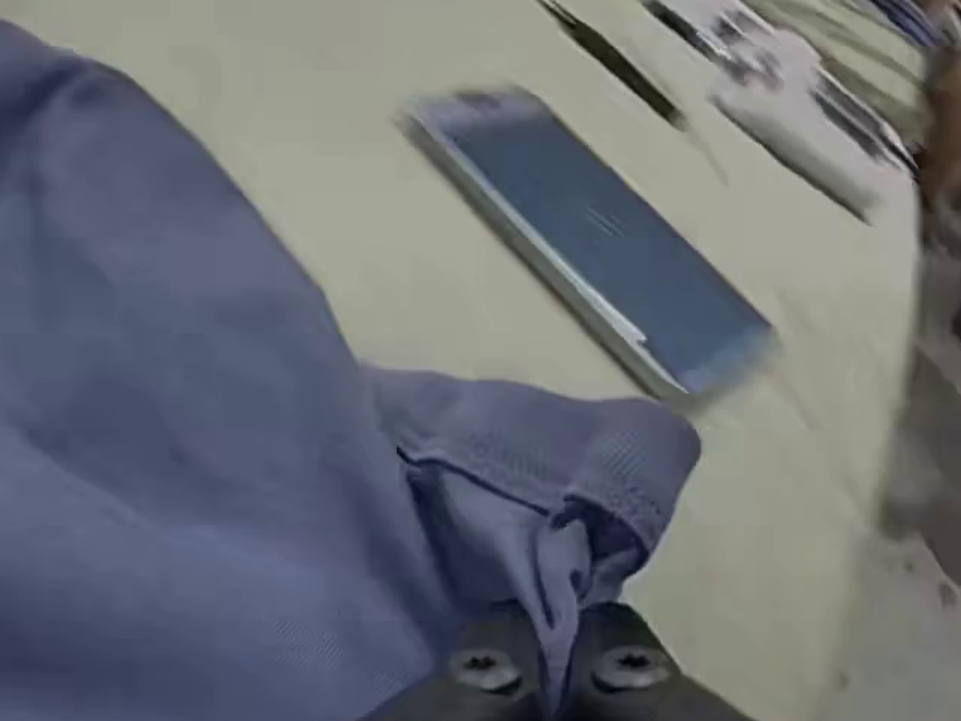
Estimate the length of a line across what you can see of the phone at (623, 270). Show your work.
Physical span: about 15.0 cm
Opposite edges: (449, 96), (734, 381)
Span in pixels = sqrt((734 - 449)^2 + (381 - 96)^2) = 403 px
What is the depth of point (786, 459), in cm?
27.0
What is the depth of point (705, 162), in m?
0.42
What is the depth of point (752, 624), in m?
0.21
